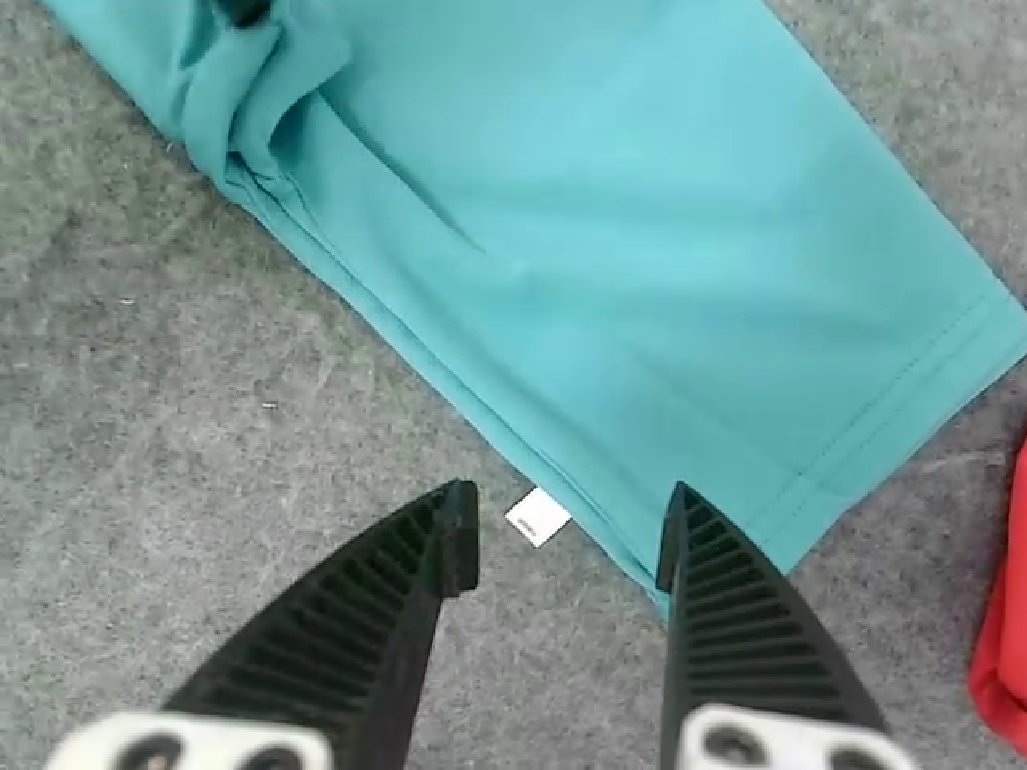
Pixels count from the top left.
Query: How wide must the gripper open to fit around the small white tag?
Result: 1.4 cm
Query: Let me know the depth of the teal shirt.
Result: 21.1 cm
